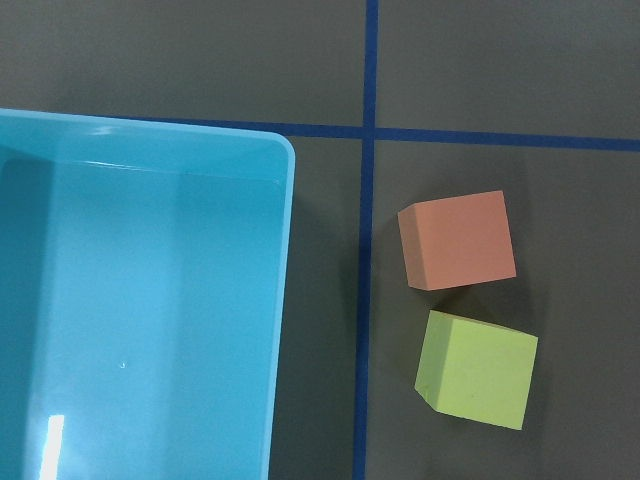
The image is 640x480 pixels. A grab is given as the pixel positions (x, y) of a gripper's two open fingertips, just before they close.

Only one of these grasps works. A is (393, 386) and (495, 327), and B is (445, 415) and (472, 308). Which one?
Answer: B

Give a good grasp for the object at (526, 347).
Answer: [[412, 381], [520, 329]]

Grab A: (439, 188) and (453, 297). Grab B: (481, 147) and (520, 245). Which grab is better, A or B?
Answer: A

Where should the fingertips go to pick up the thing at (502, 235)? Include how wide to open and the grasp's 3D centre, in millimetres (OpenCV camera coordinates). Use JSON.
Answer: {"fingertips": [[443, 188], [459, 296]], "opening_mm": 82, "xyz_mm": [99, 0, 349]}

